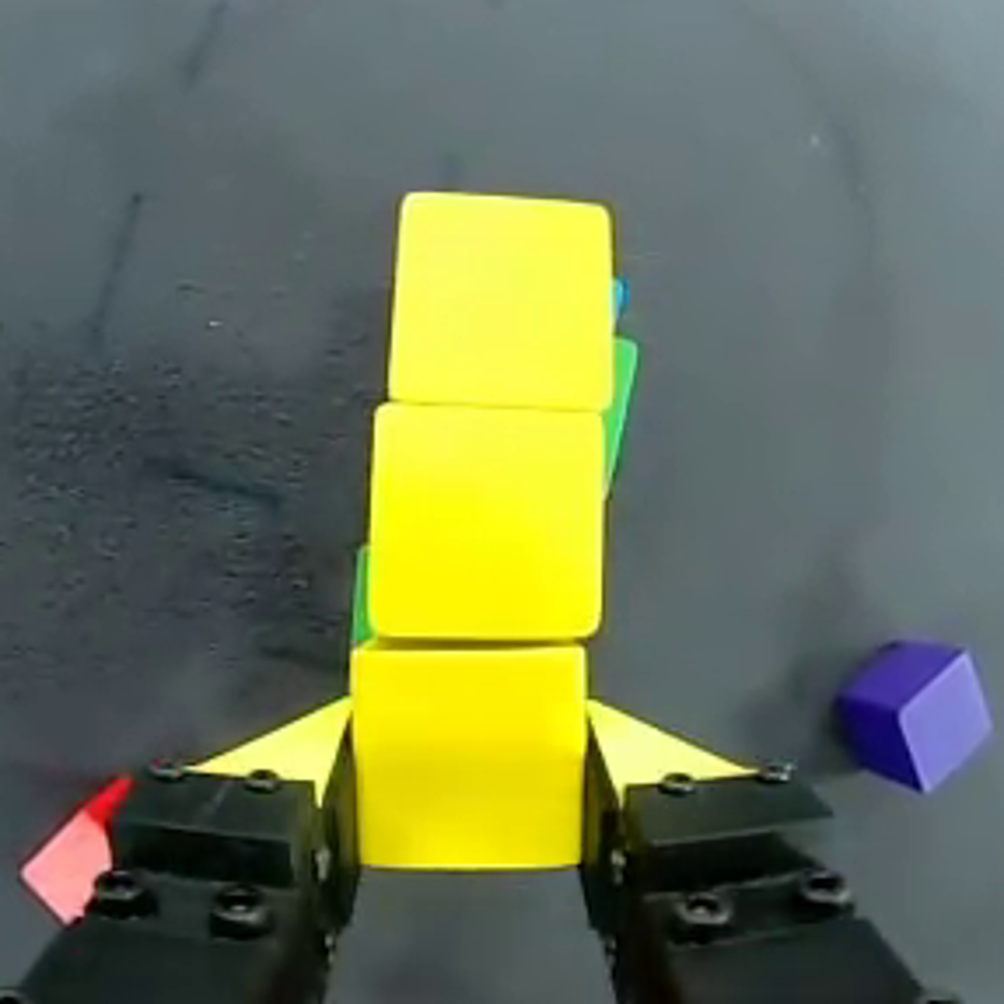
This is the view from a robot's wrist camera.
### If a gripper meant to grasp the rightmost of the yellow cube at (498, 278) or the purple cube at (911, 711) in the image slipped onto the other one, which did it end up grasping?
the yellow cube

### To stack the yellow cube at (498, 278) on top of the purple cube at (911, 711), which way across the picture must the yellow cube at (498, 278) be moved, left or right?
right

